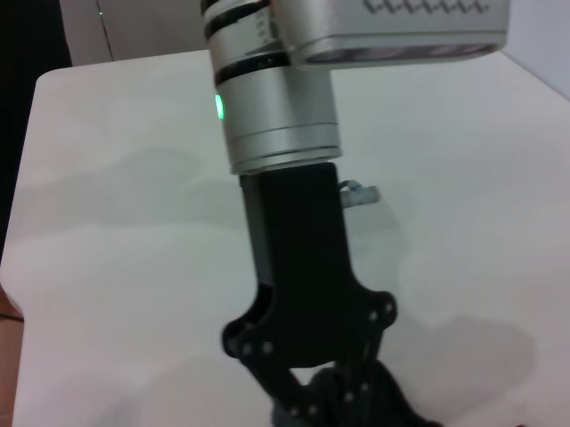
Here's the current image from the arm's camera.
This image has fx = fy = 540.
The photo places the point at [556, 270] at a depth of 41.6 cm.
The distance between the lens and the point at [130, 227] is 45.5 cm.
The point at [161, 392] appears at a camera distance of 33.9 cm.
Measured from the camera, the closer of the point at [278, 60] and the point at [239, 296] is the point at [278, 60].
The distance from the camera to the point at [73, 305] comes out to 39.3 cm.
As the crow flies, the point at [556, 270] to the point at [278, 60] is 30.1 cm.
A string stretched from the point at [73, 305] to the point at [130, 227] would measure 8.6 cm.
